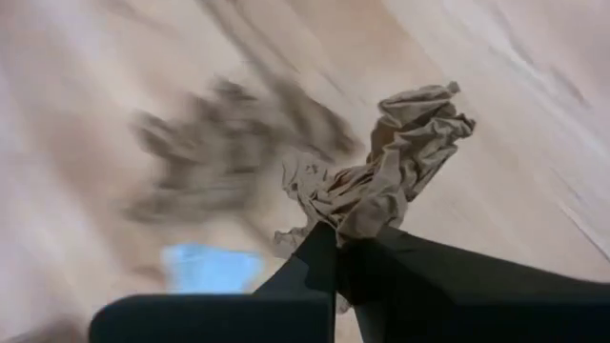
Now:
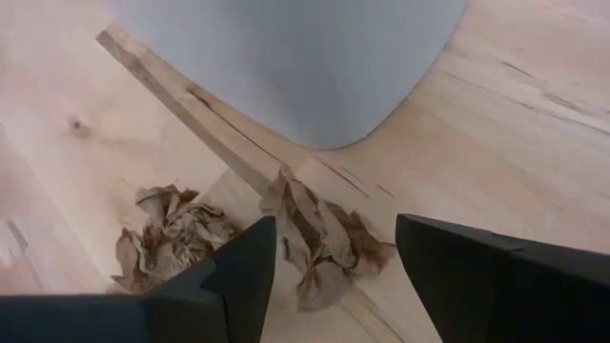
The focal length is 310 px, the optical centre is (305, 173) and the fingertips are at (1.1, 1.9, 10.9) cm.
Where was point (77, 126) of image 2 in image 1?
[117, 4]
